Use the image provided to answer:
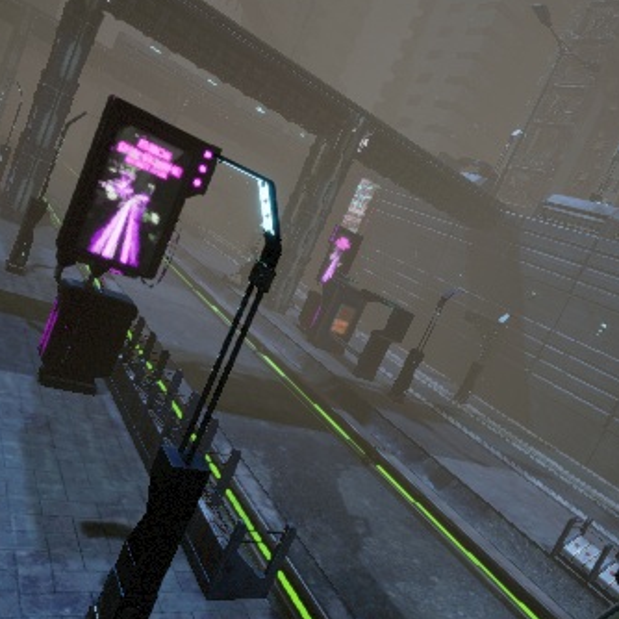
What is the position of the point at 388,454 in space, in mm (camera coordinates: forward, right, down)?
(19355, 2690, 4920)

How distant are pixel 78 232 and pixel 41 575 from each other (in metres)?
7.10

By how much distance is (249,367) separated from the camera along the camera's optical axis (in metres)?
25.6

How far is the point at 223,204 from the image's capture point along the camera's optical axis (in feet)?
266

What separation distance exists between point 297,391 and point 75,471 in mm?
14295

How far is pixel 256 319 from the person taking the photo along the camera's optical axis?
32819 millimetres

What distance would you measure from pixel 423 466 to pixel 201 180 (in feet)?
40.0

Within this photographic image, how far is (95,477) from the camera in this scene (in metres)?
10.5

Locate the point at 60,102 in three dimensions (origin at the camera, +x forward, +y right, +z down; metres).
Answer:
(27.51, -10.39, -8.62)

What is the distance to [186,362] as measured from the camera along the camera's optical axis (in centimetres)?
2270

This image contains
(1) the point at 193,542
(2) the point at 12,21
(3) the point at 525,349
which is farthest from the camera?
(2) the point at 12,21

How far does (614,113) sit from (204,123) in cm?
4025

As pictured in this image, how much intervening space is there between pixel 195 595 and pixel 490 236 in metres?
36.4

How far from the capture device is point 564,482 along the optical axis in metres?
24.4

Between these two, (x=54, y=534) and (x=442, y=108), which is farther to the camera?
(x=442, y=108)

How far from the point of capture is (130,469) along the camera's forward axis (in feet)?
36.6

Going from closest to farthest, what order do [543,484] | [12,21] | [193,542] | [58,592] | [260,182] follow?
[260,182], [58,592], [193,542], [543,484], [12,21]

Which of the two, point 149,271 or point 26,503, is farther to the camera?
point 149,271

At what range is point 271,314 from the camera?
3418 centimetres

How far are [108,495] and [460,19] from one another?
78455 mm

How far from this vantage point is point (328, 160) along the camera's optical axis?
33986 mm

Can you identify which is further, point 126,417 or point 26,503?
point 126,417

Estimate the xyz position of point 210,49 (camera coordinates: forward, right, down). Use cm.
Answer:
(2914, -435, -1182)
